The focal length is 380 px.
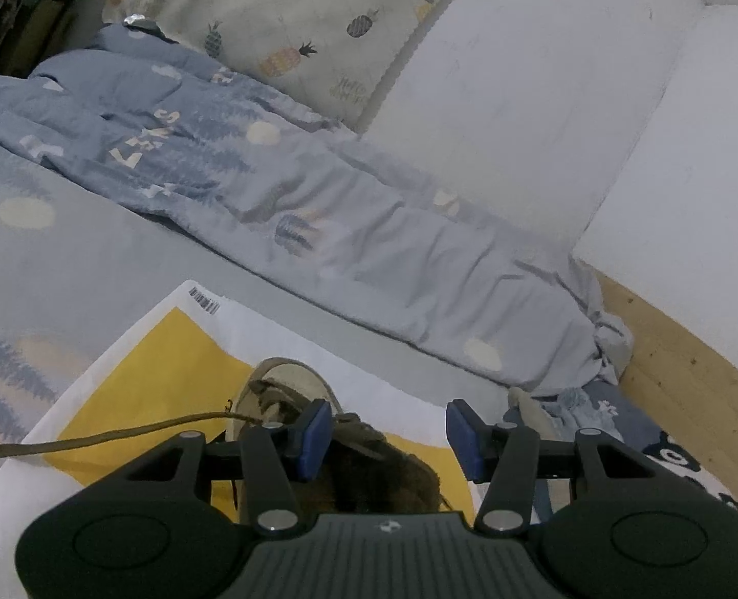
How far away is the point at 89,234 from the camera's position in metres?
0.344

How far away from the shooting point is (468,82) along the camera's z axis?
1.169m

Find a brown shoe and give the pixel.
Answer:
(287,392)

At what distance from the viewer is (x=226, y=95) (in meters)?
0.778

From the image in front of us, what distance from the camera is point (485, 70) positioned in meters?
1.156

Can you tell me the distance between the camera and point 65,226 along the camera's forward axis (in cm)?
32.2

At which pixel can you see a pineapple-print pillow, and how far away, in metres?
(292,19), 0.980 metres

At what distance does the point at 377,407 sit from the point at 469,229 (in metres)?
0.744

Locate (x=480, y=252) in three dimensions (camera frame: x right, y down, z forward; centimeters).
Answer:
(27.9, -11.9, 93.2)

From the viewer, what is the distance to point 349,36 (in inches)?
40.76

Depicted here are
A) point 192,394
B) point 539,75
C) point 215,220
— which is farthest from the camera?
point 539,75

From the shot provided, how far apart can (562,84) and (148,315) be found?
158.1 cm

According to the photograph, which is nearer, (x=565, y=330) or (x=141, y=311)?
(x=141, y=311)

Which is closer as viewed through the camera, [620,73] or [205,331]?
[205,331]

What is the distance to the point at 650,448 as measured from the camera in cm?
59.8

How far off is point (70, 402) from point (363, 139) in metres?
1.091

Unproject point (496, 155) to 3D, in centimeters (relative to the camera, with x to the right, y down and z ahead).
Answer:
(46.3, -53.9, 129.2)

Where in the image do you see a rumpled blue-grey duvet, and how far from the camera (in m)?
(318,213), 0.754 m

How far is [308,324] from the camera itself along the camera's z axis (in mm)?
494

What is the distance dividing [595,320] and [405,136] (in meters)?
0.850
